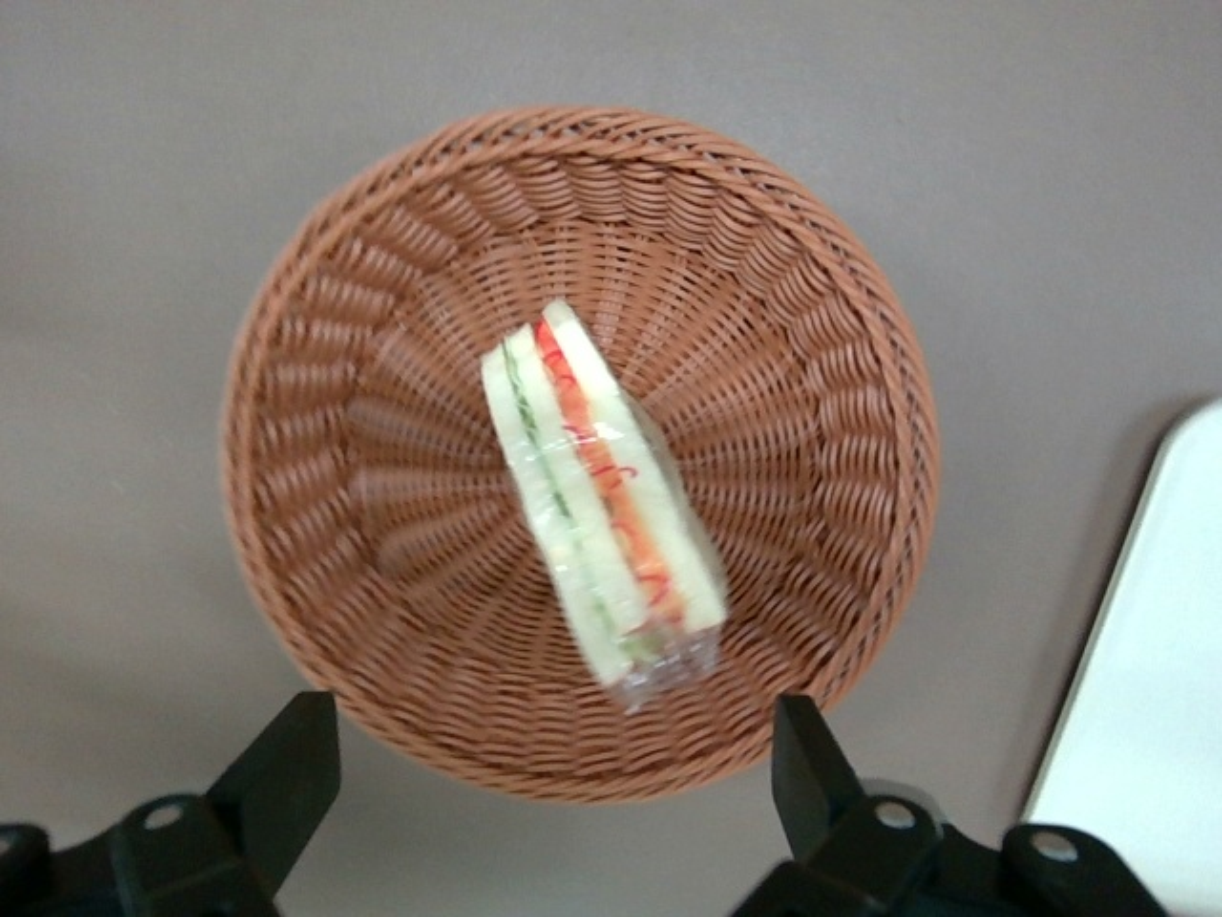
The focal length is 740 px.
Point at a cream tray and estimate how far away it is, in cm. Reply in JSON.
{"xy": [1159, 669], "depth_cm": 37.0}
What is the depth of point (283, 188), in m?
0.328
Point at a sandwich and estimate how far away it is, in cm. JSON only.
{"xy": [596, 493], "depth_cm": 26.2}
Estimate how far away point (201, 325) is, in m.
0.343
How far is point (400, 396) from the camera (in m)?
0.335
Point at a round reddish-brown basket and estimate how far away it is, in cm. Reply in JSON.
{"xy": [346, 325], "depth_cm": 31.7}
